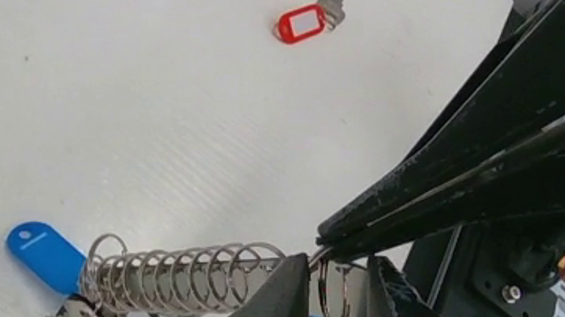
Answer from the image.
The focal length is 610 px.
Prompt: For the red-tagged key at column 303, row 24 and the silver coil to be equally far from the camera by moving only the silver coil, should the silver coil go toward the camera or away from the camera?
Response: Away from the camera.

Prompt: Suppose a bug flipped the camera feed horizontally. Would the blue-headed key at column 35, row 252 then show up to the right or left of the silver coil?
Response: Right.

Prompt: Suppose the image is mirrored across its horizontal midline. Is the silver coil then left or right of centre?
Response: Left.

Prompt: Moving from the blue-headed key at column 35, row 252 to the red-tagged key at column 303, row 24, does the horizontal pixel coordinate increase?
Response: Yes.

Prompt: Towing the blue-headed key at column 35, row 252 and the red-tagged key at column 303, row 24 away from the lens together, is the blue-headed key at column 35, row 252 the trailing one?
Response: Yes.

